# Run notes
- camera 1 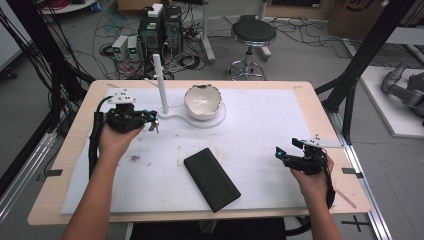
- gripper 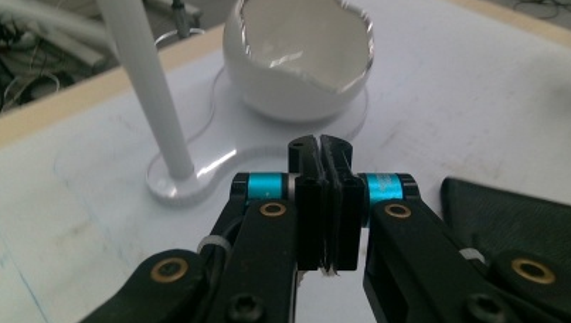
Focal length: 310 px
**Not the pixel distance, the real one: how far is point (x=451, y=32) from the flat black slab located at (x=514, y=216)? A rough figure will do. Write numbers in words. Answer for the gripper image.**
Thirteen inches.

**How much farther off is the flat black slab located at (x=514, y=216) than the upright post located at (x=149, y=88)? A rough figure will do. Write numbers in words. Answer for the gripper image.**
Two inches.

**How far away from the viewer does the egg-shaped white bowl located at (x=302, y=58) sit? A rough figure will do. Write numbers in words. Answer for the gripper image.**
Twelve inches.

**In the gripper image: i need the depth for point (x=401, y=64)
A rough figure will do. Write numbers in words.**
Sixteen inches.

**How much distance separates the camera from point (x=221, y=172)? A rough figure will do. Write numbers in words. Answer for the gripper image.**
Eleven inches.

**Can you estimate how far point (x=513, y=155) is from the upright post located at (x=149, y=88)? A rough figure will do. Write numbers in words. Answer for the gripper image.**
Thirteen inches.

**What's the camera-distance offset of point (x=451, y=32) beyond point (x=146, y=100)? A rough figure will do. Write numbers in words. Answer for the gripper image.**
Ten inches.

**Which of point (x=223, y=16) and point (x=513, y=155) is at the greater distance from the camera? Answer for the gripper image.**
Point (x=223, y=16).

